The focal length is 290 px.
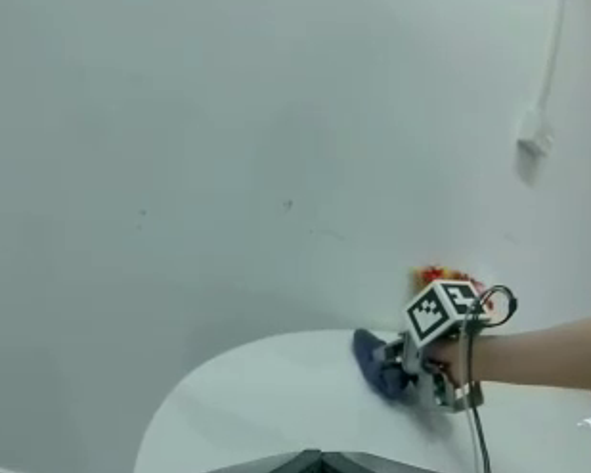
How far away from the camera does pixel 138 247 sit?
1.595 feet

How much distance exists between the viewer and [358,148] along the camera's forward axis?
21.29 inches

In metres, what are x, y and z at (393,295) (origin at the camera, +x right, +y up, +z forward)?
(0.218, -0.127, 0.612)

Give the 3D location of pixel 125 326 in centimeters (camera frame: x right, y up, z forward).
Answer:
(-33.3, -15.9, 49.8)

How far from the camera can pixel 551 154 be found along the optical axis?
63.6 centimetres

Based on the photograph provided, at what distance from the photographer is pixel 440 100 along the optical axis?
55.3 cm

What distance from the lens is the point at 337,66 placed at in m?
0.504

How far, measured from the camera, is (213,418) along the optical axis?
0.867 feet

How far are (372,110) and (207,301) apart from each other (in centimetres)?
47.1

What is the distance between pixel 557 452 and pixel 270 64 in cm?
82.6

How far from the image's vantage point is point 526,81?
581 millimetres

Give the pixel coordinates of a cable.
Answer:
[477, 439]

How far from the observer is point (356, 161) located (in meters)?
0.544

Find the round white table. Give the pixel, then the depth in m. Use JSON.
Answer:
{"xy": [240, 420], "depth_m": 0.271}

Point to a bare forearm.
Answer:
(574, 347)

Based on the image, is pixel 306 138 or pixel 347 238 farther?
pixel 347 238

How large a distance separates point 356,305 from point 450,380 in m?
0.303

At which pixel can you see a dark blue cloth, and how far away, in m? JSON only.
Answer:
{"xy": [375, 360], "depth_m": 0.428}

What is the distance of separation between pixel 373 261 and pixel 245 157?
0.319m

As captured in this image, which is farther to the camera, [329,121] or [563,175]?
[563,175]
